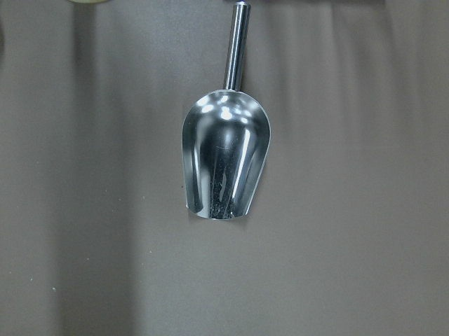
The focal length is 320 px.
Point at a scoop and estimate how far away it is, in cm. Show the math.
Pixel: (226, 132)
Edges: (190, 110), (264, 110)
Span in the image = 264 - 190 = 74 px
True span: about 7.9 cm
Distance = focal length * true span / span in the image = 320 * 7.9 / 74 = 34.2 cm
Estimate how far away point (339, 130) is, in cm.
40.3
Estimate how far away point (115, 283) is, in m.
0.369
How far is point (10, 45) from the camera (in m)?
0.372
